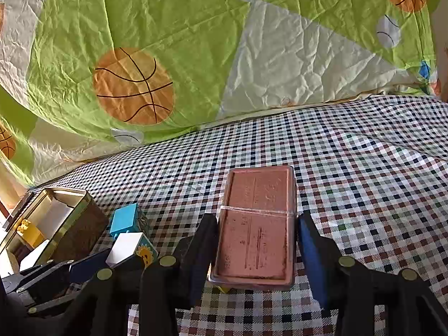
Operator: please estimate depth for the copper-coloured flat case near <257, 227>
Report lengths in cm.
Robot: Looks like 11.2 centimetres.
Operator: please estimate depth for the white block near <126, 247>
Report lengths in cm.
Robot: Looks like 16.3 centimetres.
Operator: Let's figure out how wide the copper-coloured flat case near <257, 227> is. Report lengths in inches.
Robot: About 1.6 inches, judging by the image.
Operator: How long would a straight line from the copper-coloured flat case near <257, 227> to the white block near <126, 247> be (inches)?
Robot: Approximately 5.3 inches.
